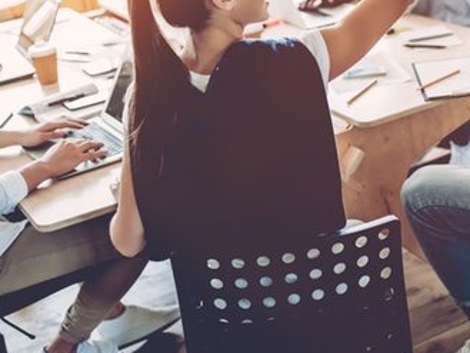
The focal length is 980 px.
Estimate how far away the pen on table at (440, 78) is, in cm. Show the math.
Endpoints: (419, 90), (460, 69)
Physical span: about 11.5 cm
Span in pixels = sqrt((460 - 419)^2 + (90 - 69)^2) = 46 px
Depth = focal length * physical span / span in pixels = 980 * 11.5 / 46 = 245.0 cm
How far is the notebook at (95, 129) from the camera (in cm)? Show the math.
Endpoints: (130, 61), (62, 178)
Physical span: about 33.2 cm
Span in pixels = sqrt((130 - 62)^2 + (178 - 61)^2) = 135 px
Depth = focal length * physical span / span in pixels = 980 * 33.2 / 135 = 241.0 cm
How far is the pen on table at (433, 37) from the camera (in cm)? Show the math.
Endpoints: (407, 41), (453, 33)
Physical span: about 13.7 cm
Span in pixels = sqrt((453 - 407)^2 + (41 - 33)^2) = 47 px
Depth = focal length * physical span / span in pixels = 980 * 13.7 / 47 = 285.7 cm
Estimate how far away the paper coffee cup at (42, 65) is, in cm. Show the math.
Endpoints: (42, 43), (47, 87)
Physical span: about 12.8 cm
Span in pixels = sqrt((47 - 42)^2 + (87 - 43)^2) = 44 px
Depth = focal length * physical span / span in pixels = 980 * 12.8 / 44 = 285.1 cm
